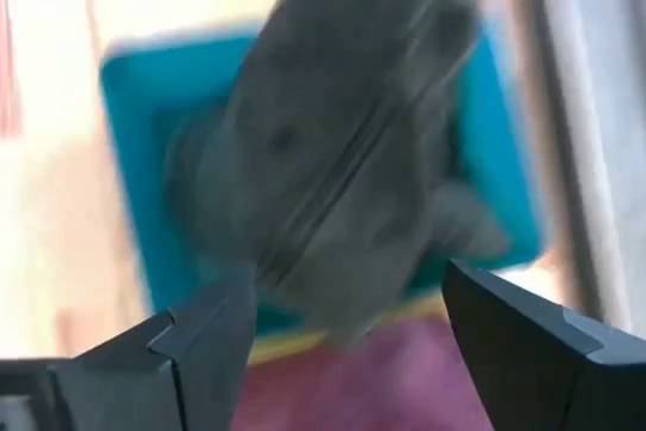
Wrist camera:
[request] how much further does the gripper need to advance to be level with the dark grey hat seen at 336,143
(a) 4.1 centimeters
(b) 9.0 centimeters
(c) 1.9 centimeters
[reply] (b)
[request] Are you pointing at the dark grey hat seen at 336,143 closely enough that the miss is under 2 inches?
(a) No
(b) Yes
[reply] (b)
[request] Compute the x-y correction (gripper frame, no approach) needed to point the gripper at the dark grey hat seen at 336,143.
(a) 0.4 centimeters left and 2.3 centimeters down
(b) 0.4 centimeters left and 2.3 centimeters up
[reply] (b)
